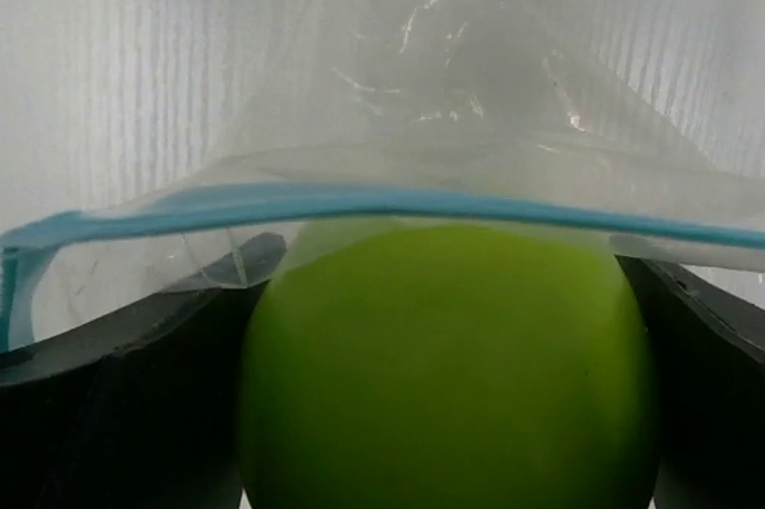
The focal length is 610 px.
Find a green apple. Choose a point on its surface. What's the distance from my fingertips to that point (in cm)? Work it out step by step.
Where the fingertips would meet: pixel (449, 247), depth ≈ 14.9 cm
Green apple: pixel (449, 377), depth ≈ 8.7 cm
Forward = object depth - fingertip depth = 8.7 - 14.9 = -6.2 cm
Right of the fingertips ≈ 0.2 cm
Down from the fingertips ≈ 1.0 cm
Distance = sqrt(forward^2 + right^2 + down^2) = sqrt((-6.2)^2 + 0.2^2 + 1.0^2) = 6.3 cm
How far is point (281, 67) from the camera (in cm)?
20.5
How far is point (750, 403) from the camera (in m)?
0.080
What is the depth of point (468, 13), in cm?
20.0
